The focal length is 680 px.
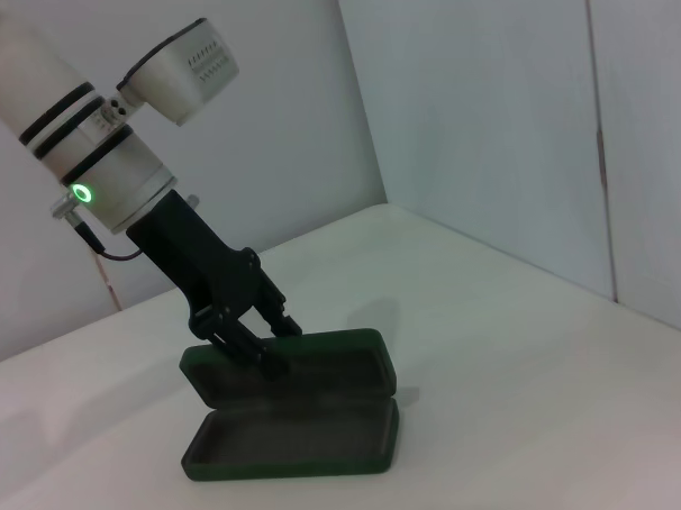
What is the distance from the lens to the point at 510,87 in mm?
589

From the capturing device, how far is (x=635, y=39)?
0.447 m

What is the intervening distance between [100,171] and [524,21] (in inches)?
13.39

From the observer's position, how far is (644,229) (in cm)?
52.1

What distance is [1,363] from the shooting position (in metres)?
0.814

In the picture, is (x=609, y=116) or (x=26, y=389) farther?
(x=26, y=389)

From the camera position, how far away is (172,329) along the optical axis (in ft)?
2.542

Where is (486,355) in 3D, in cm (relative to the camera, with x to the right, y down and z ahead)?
(11.9, 8.3, 55.6)

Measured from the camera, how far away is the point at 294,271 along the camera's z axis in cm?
81.1

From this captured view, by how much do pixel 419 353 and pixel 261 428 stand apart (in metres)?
0.147

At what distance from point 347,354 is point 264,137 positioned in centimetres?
44.2

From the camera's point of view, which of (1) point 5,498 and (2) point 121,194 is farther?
(1) point 5,498

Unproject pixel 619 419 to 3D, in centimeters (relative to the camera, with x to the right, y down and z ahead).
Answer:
(18.8, 11.1, 45.7)

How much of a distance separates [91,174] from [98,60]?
38.2 centimetres

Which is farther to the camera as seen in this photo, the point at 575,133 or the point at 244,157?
the point at 244,157

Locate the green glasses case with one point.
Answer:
(292, 437)

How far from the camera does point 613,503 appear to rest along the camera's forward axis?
395 mm

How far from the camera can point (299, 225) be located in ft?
3.088
